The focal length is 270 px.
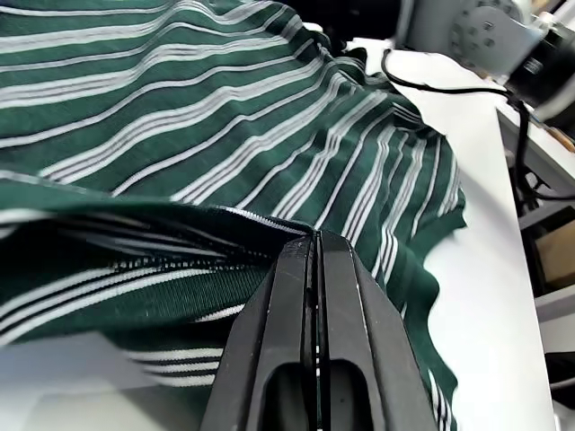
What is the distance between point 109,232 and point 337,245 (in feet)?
0.211

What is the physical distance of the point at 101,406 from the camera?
0.329 ft

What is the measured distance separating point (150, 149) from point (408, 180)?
182 mm

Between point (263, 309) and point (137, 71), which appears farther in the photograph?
point (137, 71)

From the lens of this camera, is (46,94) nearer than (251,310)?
No

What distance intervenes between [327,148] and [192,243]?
13.8 cm

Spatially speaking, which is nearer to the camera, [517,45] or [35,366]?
[35,366]

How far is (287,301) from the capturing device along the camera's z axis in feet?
0.202

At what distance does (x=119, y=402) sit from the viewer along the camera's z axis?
103 millimetres

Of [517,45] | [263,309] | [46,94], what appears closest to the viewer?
[263,309]

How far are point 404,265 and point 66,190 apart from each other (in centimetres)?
14.0

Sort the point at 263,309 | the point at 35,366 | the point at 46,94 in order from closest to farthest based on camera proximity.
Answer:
the point at 263,309, the point at 35,366, the point at 46,94

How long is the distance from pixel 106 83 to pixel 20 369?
145 millimetres

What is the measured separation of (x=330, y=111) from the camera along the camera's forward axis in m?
0.226

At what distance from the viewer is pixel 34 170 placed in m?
0.120

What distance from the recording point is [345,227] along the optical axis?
0.505 ft

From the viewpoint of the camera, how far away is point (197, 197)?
0.459ft

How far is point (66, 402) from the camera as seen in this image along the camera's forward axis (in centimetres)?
9.7

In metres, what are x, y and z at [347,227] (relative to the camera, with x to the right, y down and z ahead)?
(0.029, -0.002, 0.154)

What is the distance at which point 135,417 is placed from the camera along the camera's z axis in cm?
10.2

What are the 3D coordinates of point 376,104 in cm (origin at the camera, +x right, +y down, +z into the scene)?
(7.3, -11.4, 24.4)

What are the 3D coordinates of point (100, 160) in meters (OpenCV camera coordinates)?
(-0.095, -0.035, 0.132)

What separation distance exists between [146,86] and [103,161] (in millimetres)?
59
